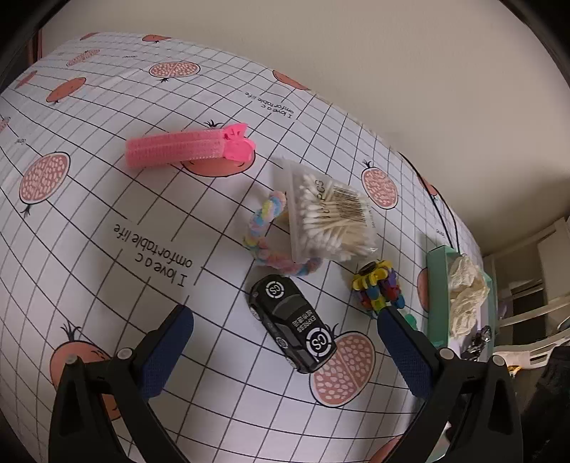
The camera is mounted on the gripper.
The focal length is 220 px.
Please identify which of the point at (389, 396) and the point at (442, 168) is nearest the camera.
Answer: The point at (389, 396)
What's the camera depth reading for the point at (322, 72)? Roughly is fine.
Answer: 27 centimetres
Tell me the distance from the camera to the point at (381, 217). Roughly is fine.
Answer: 23 centimetres
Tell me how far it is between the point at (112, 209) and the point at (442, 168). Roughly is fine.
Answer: 50 centimetres
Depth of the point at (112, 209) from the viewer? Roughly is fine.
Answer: 12 centimetres
